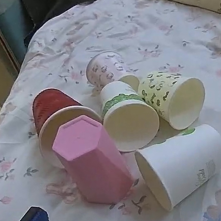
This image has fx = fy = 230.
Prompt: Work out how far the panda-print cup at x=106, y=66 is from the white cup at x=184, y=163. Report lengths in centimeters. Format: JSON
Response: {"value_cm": 20.7}

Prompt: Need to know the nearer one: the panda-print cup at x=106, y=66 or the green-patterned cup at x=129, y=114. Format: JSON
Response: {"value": "green-patterned cup"}

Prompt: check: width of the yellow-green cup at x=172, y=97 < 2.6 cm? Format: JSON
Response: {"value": false}

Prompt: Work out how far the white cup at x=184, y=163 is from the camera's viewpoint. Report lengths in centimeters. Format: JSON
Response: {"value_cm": 21.4}

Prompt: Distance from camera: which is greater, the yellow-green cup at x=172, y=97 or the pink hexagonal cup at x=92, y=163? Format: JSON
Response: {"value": "yellow-green cup"}

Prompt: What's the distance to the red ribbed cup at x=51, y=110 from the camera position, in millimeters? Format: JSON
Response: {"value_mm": 266}

